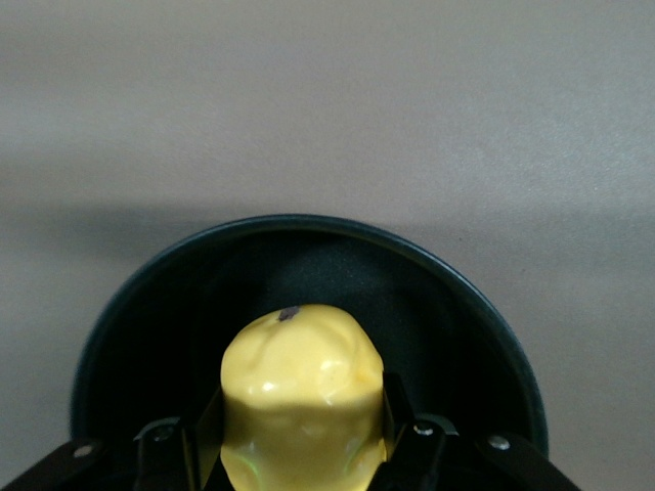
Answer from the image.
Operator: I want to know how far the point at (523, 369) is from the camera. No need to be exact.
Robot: 15cm
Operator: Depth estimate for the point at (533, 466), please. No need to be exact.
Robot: 9cm
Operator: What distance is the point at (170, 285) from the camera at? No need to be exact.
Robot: 18cm
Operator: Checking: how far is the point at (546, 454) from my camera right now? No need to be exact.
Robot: 14cm
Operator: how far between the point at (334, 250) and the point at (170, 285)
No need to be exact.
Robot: 8cm
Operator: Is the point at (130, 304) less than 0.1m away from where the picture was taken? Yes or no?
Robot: no
